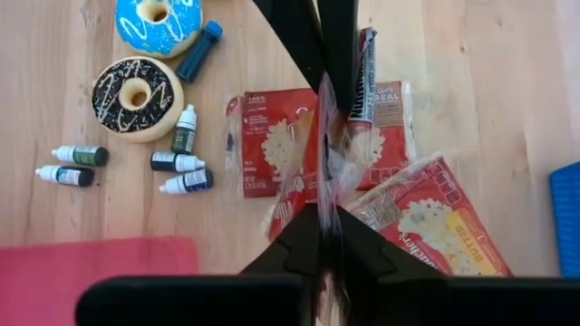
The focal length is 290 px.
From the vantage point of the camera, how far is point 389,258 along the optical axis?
65 mm

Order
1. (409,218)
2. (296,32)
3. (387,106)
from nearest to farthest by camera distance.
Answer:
(296,32) → (409,218) → (387,106)

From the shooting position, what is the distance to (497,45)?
0.306 meters

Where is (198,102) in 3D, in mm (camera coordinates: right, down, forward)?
(-93, -62, 296)

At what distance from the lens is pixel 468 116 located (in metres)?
0.297

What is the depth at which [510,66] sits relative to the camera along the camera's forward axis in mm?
304

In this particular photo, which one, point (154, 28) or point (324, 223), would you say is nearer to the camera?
point (324, 223)

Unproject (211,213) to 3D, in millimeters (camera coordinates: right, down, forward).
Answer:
(-77, 47, 283)

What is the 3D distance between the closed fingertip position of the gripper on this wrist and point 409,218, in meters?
0.185

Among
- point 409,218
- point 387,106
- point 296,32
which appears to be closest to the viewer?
point 296,32

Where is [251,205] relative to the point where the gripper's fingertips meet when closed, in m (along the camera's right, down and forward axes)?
(-0.049, 0.021, 0.176)

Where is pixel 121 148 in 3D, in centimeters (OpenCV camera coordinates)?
(-16.9, -1.5, 29.0)

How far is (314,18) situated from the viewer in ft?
0.308

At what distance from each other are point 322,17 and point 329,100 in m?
0.025

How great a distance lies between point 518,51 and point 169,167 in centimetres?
37.6

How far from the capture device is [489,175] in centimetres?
29.0

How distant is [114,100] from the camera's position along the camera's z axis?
0.876 ft

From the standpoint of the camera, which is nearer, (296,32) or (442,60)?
(296,32)

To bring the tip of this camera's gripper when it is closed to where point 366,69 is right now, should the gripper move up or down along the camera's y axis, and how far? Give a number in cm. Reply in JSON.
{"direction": "up", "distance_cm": 5.1}

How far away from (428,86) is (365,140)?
0.791 feet

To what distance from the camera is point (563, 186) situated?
0.271m

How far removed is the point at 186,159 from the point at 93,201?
0.103 meters

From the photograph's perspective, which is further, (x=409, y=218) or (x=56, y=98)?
(x=56, y=98)

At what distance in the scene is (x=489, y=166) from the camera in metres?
0.291

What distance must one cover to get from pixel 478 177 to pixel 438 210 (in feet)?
0.217

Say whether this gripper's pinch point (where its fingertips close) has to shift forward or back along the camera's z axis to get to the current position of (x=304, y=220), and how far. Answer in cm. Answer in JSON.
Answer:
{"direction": "back", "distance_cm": 2.1}

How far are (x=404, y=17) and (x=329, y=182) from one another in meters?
0.288
